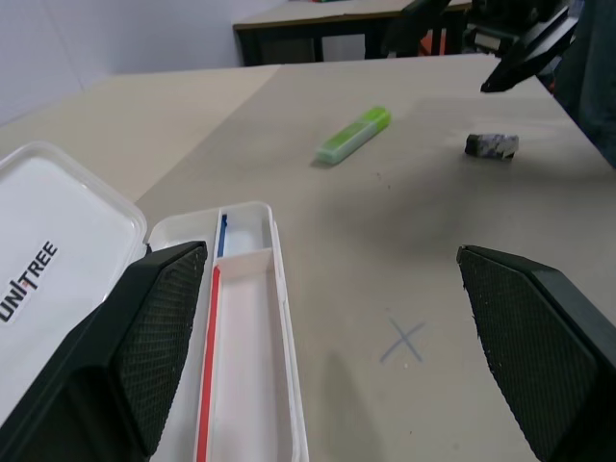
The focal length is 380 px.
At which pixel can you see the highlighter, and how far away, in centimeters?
[353, 134], 36.5 centimeters

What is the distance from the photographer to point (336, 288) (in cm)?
21.2

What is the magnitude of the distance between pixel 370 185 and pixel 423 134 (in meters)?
0.115

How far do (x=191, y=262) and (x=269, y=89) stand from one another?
542 millimetres

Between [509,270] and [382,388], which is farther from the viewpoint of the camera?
[382,388]

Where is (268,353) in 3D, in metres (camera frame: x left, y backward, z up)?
(0.020, -0.188, -0.060)

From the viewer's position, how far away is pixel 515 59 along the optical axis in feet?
0.784

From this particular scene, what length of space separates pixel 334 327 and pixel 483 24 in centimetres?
25.2

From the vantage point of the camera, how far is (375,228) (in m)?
0.252

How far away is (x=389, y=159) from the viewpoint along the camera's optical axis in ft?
1.115

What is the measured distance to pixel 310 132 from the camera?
1.354ft

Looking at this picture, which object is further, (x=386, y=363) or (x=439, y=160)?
(x=439, y=160)

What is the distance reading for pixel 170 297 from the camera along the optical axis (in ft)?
0.253

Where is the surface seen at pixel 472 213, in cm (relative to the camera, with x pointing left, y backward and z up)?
(-11.2, -25.9, 1.3)

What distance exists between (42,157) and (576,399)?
0.233 metres

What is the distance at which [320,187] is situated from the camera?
308 millimetres

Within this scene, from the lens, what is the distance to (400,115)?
0.428 meters

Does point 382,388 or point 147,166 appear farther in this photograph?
point 147,166
